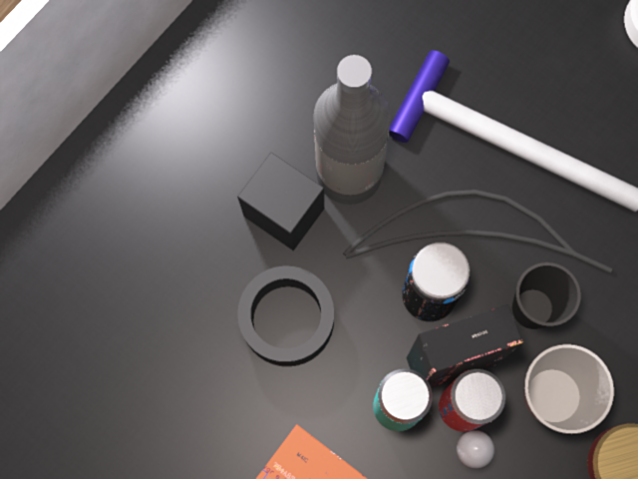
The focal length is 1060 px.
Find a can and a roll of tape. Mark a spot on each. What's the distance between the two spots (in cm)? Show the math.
Can: pixel (472, 400), depth ~ 102.8 cm
Roll of tape: pixel (274, 282), depth ~ 115.9 cm
Offset in the image plane ~ 22.5 cm
Depth offset = 115.9 - 102.8 = 13.1 cm
Straight-line distance = sqrt(offset in the image plane**2 + depth offset**2) = sqrt(22.5**2 + 13.1**2) = 26.0 cm
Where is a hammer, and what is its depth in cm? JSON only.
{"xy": [498, 135], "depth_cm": 120.7}
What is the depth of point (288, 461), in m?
0.911
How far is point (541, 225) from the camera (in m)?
1.203
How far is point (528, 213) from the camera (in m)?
1.204
